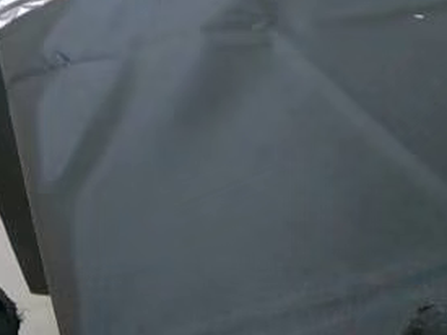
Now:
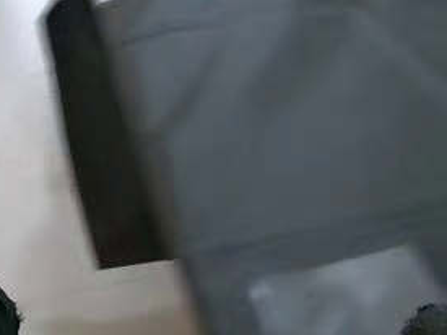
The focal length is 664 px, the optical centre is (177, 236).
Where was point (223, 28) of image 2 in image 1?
[131, 59]
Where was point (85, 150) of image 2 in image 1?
[3, 172]
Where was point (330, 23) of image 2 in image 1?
[248, 51]
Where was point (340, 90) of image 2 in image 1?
[259, 132]
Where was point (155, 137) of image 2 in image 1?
[51, 197]
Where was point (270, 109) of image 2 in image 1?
[182, 158]
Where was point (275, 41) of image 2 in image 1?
[188, 74]
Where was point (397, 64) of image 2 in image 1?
[320, 99]
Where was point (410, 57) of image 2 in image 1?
[334, 90]
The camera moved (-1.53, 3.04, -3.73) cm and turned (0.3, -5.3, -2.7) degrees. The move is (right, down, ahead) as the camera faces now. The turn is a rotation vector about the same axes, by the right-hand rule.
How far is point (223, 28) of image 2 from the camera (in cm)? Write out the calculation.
Same point in image 1: (131, 59)
Lens distortion: small
Without the rotation = (131, 59) rotated by (-0.3, 5.3, 2.7) degrees = (201, 62)
Shift in y = 62 - 28 = 34 px
Pixels from centre = 62 - 236 = -174 px
Depth = (focal length · move down - pixels from centre · move ahead) / shift = (664 · 3.04 - (-174) · (-3.73)) / 34 = (2018.56 - 649.02) / 34 = 1369.54 / 34 = 40.3 cm
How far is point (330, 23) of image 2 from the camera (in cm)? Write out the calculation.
Same point in image 1: (248, 51)
Lens distortion: small
Without the rotation = (248, 51) rotated by (-0.3, 5.3, 2.7) degrees = (319, 57)
Shift in y = 57 - 23 = 34 px
Pixels from centre = 57 - 236 = -179 px
Depth = (focal length · move down - pixels from centre · move ahead) / shift = (664 · 3.04 - (-179) · (-3.73)) / 34 = (2018.56 - 667.67) / 34 = 1350.89 / 34 = 39.7 cm
